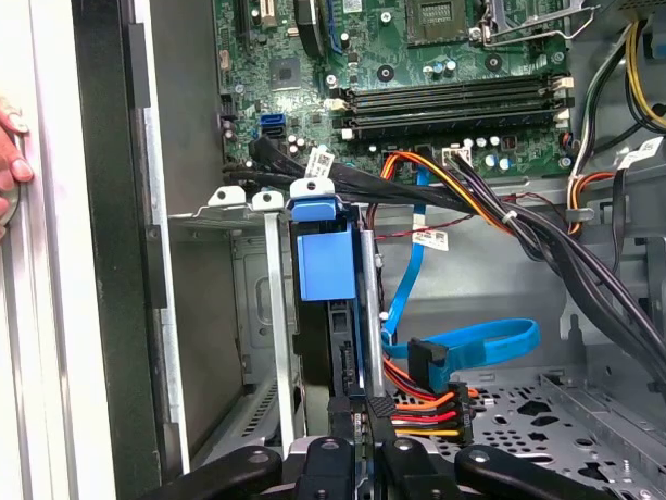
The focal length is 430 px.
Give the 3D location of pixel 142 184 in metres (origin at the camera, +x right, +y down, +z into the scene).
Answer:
(-0.072, -0.025, 0.161)

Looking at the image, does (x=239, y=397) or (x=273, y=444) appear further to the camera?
(x=239, y=397)

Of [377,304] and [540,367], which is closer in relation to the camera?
[377,304]

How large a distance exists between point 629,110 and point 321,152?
204 millimetres

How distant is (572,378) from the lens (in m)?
0.314

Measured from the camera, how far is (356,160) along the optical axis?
0.307 meters

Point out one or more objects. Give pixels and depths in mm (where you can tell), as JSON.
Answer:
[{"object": "metal drive cage", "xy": [239, 312], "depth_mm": 329}, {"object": "motherboard", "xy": [443, 51], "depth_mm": 303}, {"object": "blue data cable", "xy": [475, 344]}, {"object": "disk", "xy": [330, 312], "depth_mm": 175}]

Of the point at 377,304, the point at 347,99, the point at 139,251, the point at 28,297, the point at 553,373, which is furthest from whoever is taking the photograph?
the point at 28,297

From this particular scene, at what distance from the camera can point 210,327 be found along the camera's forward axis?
0.263m

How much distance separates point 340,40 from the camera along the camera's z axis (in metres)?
0.305

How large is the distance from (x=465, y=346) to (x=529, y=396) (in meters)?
0.137

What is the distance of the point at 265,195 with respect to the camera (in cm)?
17.2

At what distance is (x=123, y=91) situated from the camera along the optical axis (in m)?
0.157

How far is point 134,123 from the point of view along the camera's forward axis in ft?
0.525

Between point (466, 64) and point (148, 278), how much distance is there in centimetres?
25.7

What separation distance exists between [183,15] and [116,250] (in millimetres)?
166

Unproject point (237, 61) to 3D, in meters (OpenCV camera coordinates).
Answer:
(-0.069, -0.137, 0.311)

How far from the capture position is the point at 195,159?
0.250m
